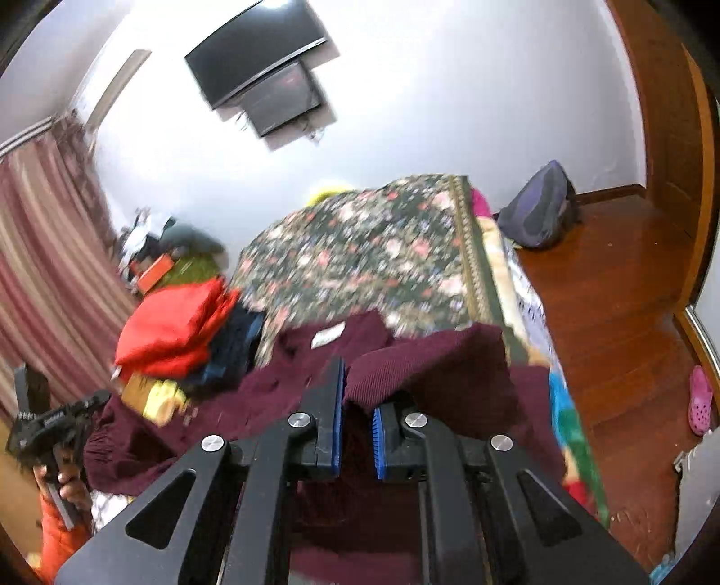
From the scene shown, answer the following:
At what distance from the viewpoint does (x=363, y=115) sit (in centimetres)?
115.4

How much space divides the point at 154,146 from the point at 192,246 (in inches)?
30.65

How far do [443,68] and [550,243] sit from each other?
39.04 inches

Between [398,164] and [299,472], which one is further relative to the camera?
[398,164]

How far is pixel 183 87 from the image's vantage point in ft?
3.40

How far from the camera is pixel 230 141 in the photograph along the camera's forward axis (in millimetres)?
1287

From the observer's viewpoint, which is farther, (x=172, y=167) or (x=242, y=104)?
(x=172, y=167)

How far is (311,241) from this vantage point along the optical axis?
2.559 ft

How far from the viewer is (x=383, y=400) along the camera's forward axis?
0.289 ft

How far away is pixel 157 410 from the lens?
0.55m

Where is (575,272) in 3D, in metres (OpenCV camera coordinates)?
(0.981, -0.107, 0.913)

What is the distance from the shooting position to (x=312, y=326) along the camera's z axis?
0.41 metres

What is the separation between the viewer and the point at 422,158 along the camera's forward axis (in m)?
1.26

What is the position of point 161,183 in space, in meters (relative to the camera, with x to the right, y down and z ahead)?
(-1.317, -0.791, 1.466)

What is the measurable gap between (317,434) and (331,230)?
2.350 feet

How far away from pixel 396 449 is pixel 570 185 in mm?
1506

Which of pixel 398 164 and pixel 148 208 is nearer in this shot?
pixel 398 164

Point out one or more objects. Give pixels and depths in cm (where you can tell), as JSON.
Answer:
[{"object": "wooden floor", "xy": [608, 293]}, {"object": "dark bag", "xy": [540, 212], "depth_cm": 102.1}]
